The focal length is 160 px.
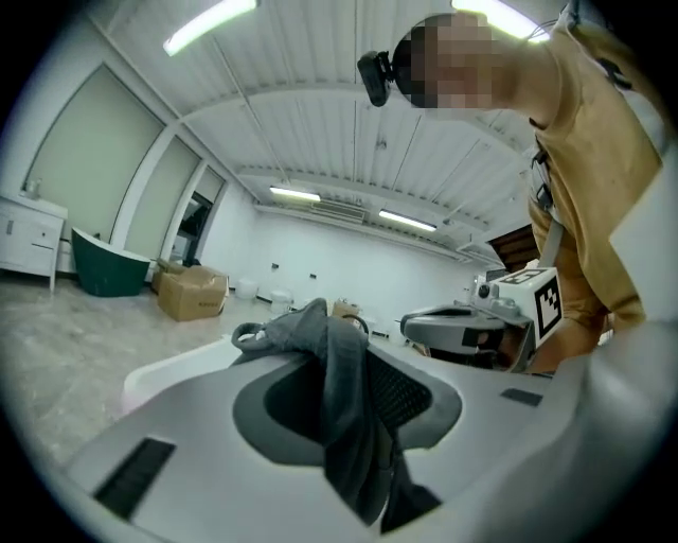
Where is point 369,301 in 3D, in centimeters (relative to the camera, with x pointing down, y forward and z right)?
(80.7, 403.8, 69.4)

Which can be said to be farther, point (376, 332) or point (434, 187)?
point (376, 332)

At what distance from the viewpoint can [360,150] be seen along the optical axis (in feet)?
6.524

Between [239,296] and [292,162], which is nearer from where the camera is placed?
[292,162]

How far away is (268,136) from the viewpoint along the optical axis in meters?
1.981

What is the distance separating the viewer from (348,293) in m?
4.086

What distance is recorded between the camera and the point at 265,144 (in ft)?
7.134

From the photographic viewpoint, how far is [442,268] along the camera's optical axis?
4.049 m

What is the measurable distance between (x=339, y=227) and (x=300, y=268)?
1541mm

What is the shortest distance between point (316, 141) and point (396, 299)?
3.802 m

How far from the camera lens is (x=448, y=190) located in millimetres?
2189

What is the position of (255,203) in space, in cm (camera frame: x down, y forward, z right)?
(-193.9, 411.2, -248.4)

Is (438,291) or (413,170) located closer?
(413,170)

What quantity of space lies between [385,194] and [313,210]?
186.2cm

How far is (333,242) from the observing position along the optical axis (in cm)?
425.0

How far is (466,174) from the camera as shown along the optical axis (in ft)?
5.680

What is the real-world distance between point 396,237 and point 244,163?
3.904 metres
